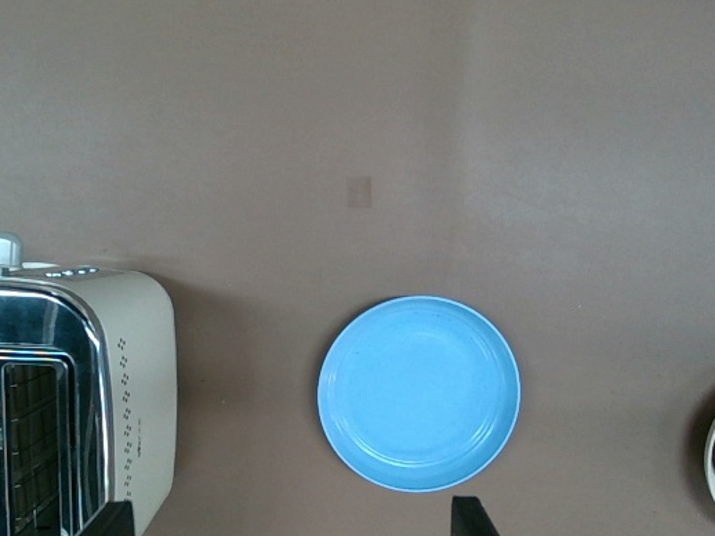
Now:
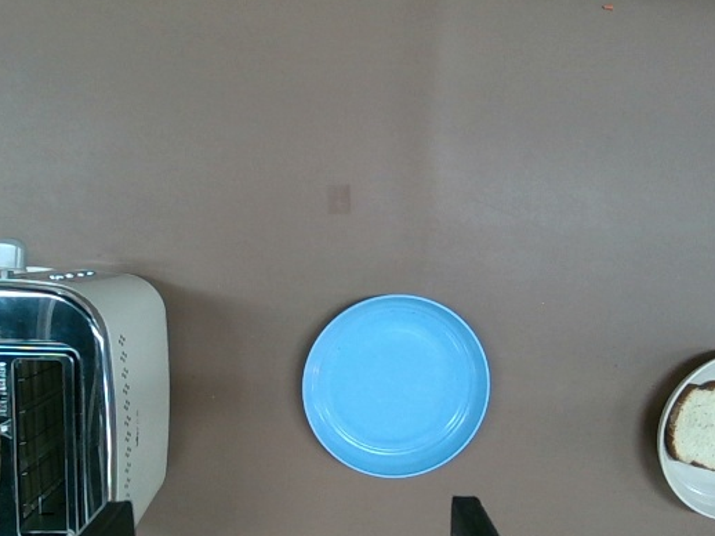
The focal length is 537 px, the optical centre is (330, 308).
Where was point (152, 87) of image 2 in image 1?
[161, 72]
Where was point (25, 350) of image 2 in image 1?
[16, 354]
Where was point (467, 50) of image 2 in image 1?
[500, 30]
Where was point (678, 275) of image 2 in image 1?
out of view
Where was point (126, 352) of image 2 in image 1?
[126, 357]
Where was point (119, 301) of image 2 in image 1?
[121, 301]
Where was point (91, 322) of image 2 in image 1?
[87, 325]
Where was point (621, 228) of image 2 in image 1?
[668, 225]
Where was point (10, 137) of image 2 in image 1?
[12, 125]
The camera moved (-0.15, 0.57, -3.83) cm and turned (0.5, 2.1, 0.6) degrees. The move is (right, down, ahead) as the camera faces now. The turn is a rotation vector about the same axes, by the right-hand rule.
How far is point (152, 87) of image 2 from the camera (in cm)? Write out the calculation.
Same point in image 1: (161, 72)
Lens distortion: small
With the camera's turn undone = (161, 72) rotated by (-0.5, -2.1, -0.6) degrees = (137, 77)
Disparity in x = 137 − 152 = -15 px
Pixels from centre = 137 − 330 = -193 px
Depth = (focal length × move right − pixels from centre × move ahead) ÷ disparity = (537 × (-0.15) − (-193) × (-3.83)) ÷ (-15) = (-80.55 − 739.19) ÷ (-15) = -819.74 ÷ (-15) = 54.6 cm
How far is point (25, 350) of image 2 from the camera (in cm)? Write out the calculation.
Same point in image 1: (16, 354)
Lens distortion: small
With the camera's turn undone = (16, 354) rotated by (-0.5, -2.1, -0.6) degrees = (-11, 363)
Disparity in x = -11 − 25 = -36 px
Pixels from centre = -11 − 330 = -341 px
Depth = (focal length × move right − pixels from centre × move ahead) ÷ disparity = (537 × (-0.15) − (-341) × (-3.83)) ÷ (-36) = (-80.55 − 1306.03) ÷ (-36) = -1386.58 ÷ (-36) = 38.5 cm
